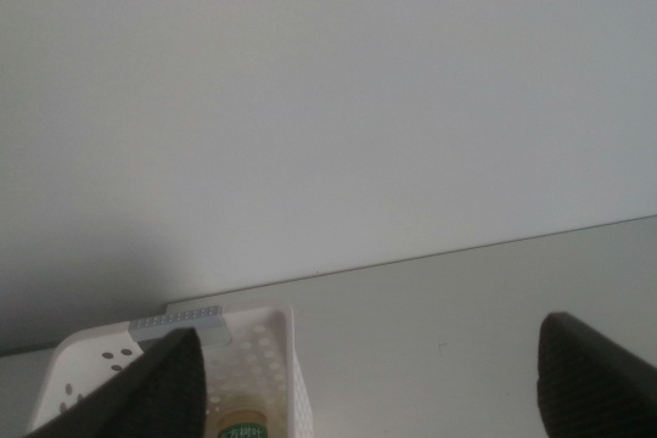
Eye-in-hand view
| the yellow-liquid bottle at (243, 419) horizontal side vs hand | left |
| the yellow-liquid bottle at (243, 419) vert. offset from the tool axis, wrist cam (cm; use signs: + is down) | 25.7 |
| gripper approach offset of the yellow-liquid bottle at (243, 419) (cm) | 28.1 |
